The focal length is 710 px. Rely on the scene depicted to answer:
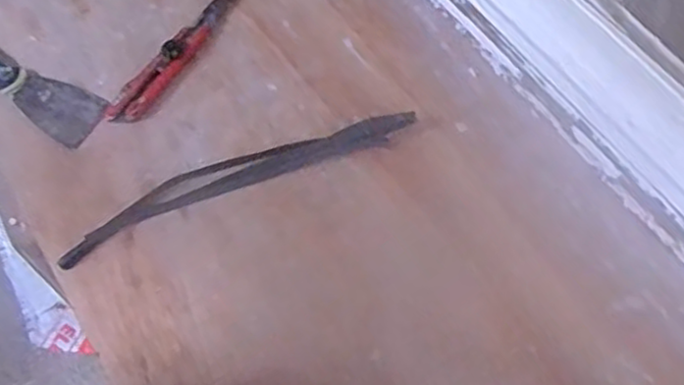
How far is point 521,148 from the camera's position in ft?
2.18

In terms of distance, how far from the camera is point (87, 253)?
58.9 cm

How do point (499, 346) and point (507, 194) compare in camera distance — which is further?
point (507, 194)

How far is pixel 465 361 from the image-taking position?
558mm

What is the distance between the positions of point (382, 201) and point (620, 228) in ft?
0.67

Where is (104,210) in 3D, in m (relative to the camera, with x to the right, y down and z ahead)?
(-0.205, 0.016, 0.600)

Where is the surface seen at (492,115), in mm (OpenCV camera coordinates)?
(141, -73, 681)

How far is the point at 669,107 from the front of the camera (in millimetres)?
607

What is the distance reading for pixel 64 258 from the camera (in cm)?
58.7

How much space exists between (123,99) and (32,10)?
0.16 m

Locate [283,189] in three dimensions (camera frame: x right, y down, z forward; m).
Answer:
(-0.053, -0.003, 0.632)

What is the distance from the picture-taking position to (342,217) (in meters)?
0.61

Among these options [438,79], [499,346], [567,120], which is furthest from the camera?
[438,79]

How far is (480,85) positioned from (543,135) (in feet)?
0.25

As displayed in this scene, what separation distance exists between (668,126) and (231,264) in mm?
379

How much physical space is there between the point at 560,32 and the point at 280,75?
0.857 ft

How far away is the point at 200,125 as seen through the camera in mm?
663

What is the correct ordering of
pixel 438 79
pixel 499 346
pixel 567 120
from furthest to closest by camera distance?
pixel 438 79 > pixel 567 120 > pixel 499 346

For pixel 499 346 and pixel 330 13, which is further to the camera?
pixel 330 13

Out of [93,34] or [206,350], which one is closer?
[206,350]

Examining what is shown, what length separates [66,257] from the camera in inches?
23.10

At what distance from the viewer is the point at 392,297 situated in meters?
0.58

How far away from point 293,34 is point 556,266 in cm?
33.8
